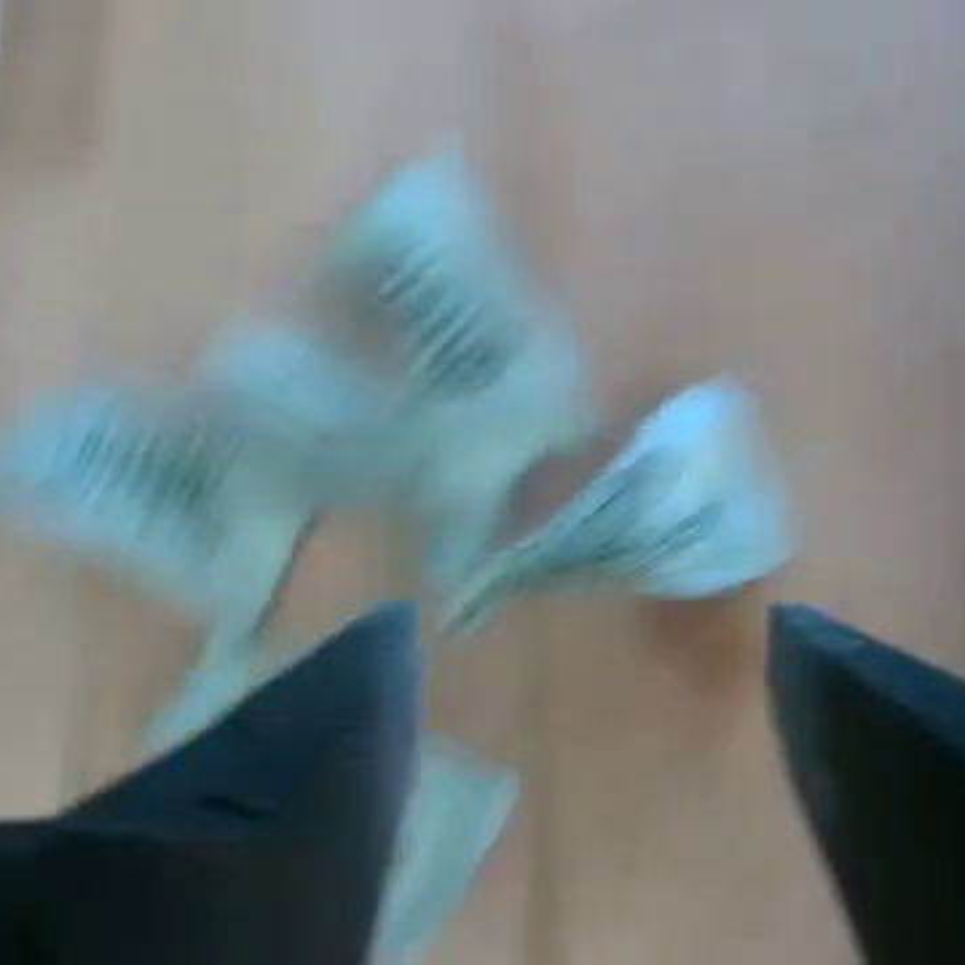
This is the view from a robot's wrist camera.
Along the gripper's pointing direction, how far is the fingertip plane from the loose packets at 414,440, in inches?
1.9 in

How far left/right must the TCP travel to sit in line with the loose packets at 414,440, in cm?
left: 2.9 cm

